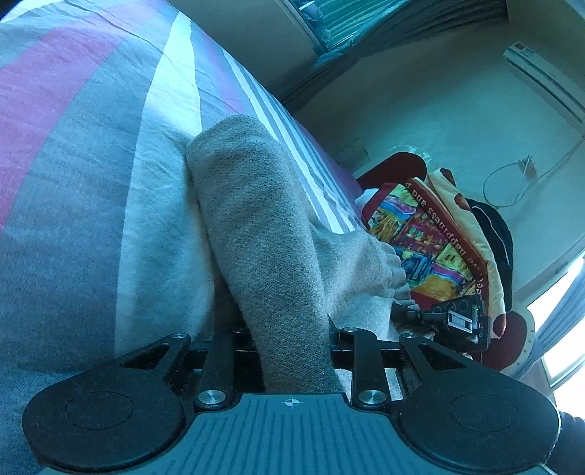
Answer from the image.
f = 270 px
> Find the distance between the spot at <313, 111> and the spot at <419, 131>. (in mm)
Approx. 716 millimetres.
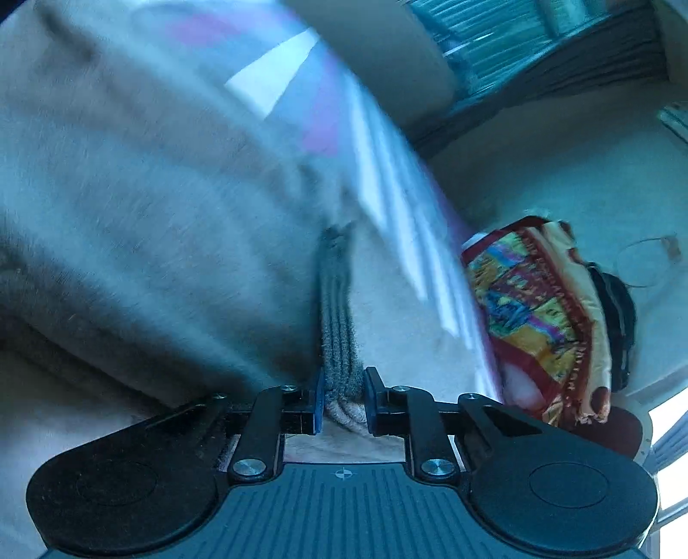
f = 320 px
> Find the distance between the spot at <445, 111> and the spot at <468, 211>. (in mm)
Approx. 631 millimetres.
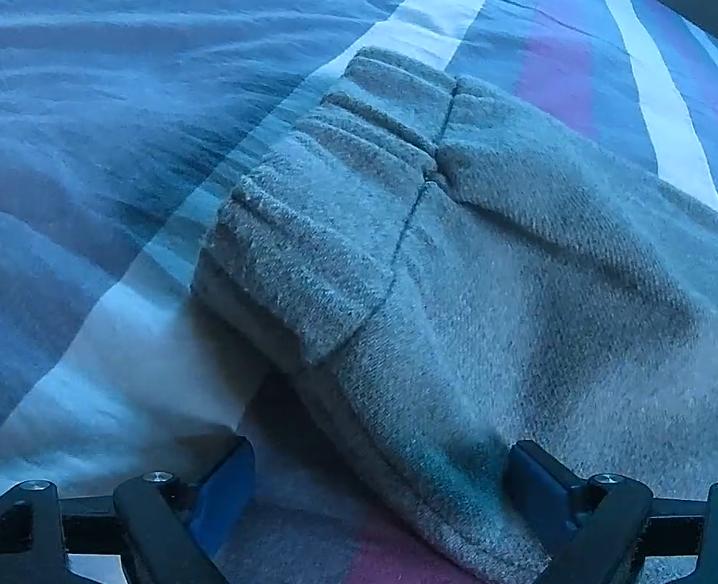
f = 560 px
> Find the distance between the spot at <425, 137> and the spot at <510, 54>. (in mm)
Approx. 235 millimetres.
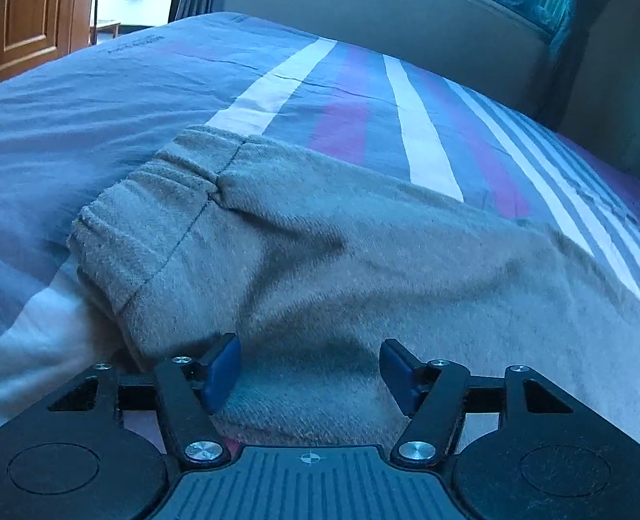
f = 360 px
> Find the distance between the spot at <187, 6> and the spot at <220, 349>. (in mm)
Approx. 1819 millimetres.
